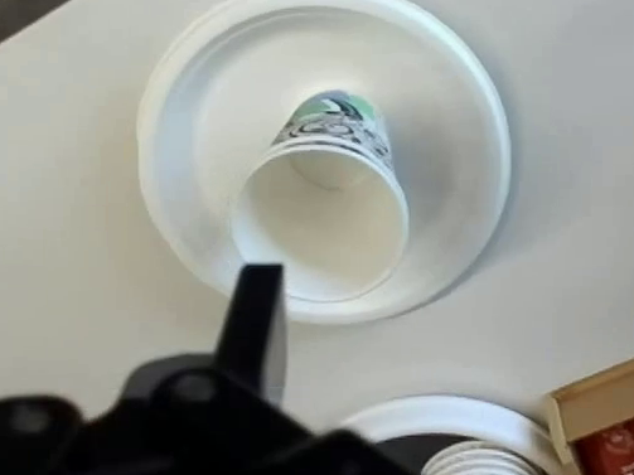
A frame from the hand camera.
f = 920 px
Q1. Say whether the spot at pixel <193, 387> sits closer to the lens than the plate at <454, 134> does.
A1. Yes.

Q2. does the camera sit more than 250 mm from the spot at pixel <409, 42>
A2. Yes.

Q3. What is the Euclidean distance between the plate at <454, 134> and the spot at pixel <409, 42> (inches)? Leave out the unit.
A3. 2.6

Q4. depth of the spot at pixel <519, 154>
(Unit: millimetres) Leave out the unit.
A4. 559

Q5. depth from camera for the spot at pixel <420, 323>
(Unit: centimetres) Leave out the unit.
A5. 62.1

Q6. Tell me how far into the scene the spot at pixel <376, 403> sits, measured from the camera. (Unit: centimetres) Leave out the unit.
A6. 65.2

